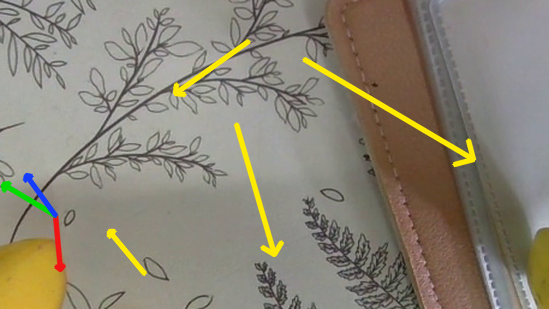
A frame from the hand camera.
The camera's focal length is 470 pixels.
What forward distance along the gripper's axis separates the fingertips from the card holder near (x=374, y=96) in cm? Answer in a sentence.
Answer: Along where the gripper points, the separation between its tips and the card holder near (x=374, y=96) is 1.8 centimetres.
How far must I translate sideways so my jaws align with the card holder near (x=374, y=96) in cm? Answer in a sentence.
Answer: For the fingers to line up with the card holder near (x=374, y=96), the hand should shift 1.6 centimetres to the right.
